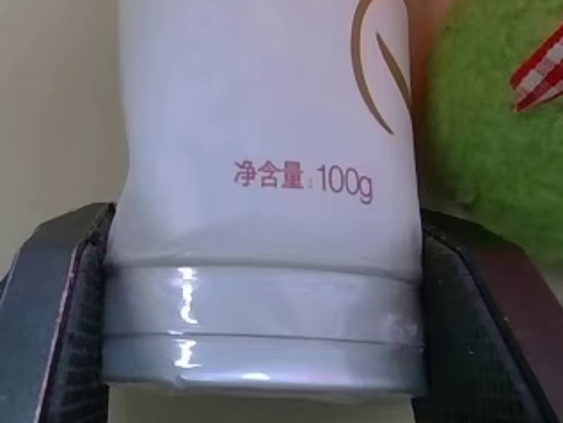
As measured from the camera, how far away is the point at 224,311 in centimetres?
7.4

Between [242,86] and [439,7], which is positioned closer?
[242,86]

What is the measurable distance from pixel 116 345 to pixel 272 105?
32 mm

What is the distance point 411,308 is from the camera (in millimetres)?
83

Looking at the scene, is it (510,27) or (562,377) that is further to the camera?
(510,27)

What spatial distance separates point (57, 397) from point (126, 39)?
49 millimetres

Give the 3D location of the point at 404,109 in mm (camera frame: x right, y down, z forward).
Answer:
(15, -13, 90)

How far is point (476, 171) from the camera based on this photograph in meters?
0.104

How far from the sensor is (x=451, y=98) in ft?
0.346

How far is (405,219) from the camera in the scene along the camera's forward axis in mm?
84

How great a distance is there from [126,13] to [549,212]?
64mm

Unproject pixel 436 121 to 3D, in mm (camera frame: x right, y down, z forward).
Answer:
(22, -13, 107)

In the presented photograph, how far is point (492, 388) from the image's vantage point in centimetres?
6.9

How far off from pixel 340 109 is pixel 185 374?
0.113ft

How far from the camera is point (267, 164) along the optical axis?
3.06 inches

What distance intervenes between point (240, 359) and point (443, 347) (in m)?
0.023

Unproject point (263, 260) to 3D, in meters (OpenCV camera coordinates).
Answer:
(-0.002, 0.005, 0.075)

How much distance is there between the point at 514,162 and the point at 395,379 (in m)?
0.040

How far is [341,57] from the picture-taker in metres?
0.085

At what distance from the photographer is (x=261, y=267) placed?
0.246 ft

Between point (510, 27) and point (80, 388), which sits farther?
point (510, 27)
